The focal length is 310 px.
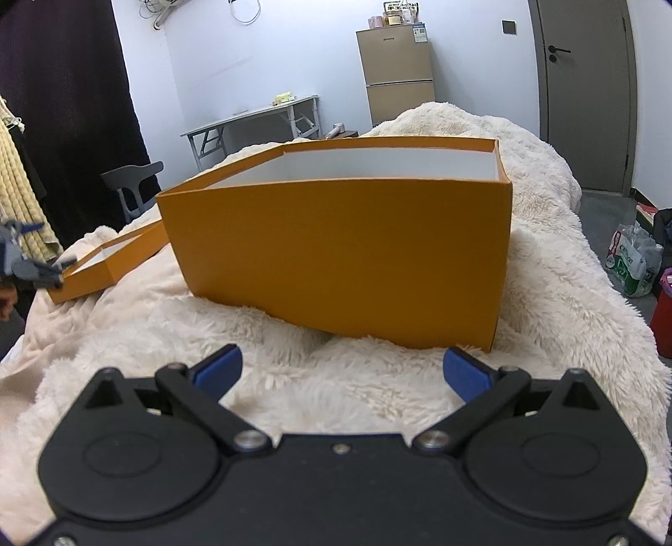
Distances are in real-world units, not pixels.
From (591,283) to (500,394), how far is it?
247mm

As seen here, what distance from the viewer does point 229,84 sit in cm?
206.1

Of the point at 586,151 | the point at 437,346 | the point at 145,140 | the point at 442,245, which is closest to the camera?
the point at 442,245

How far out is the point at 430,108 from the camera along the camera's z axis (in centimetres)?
66.9

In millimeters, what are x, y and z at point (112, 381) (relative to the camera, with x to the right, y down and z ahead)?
(-68, 31, 70)

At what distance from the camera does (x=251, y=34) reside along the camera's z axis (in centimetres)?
176.6

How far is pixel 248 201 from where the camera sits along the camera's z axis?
7.89 inches

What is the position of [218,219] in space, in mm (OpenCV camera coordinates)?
(-96, -43, 223)

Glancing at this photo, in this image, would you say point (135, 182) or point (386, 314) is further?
point (135, 182)

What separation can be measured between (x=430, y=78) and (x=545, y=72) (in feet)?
2.72

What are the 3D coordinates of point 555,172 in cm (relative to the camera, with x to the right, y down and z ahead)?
(47.8, -23.3, 56.0)

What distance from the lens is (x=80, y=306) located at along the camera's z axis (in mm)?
442

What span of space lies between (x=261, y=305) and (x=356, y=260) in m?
0.11

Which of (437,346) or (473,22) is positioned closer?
(437,346)

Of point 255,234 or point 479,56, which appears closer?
point 255,234

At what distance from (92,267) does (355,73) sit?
199.4 centimetres

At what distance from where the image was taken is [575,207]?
554mm

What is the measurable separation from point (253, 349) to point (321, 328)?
2.15 inches

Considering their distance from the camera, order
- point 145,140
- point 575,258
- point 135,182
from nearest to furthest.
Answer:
point 575,258, point 135,182, point 145,140

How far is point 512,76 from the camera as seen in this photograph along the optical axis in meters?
1.46

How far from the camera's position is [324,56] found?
69.55 inches

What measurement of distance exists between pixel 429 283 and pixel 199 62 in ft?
9.35

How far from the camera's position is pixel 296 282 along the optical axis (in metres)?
0.22
